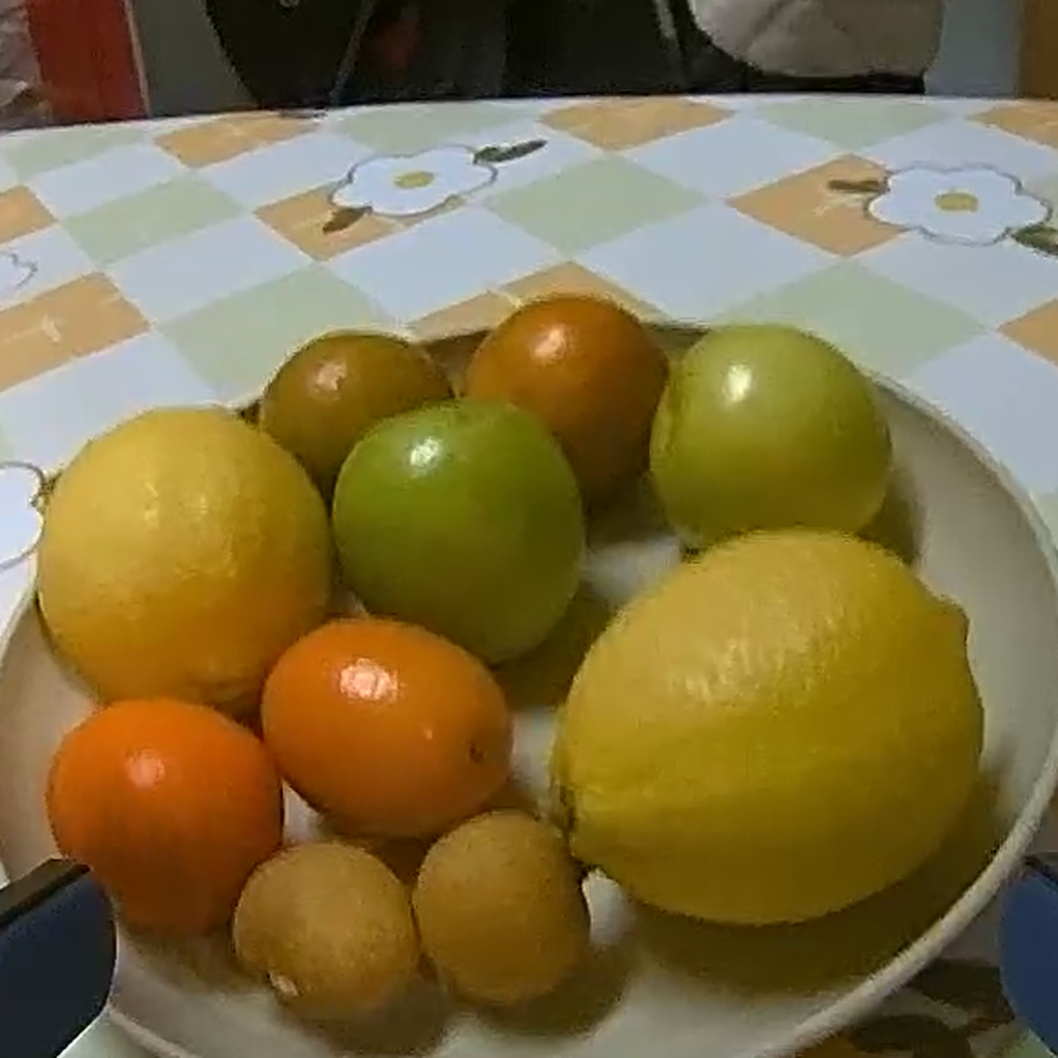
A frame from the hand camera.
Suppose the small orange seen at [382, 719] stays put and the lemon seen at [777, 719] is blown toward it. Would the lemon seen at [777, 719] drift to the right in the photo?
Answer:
no
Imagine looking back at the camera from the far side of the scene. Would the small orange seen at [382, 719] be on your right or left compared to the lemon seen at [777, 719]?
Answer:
right
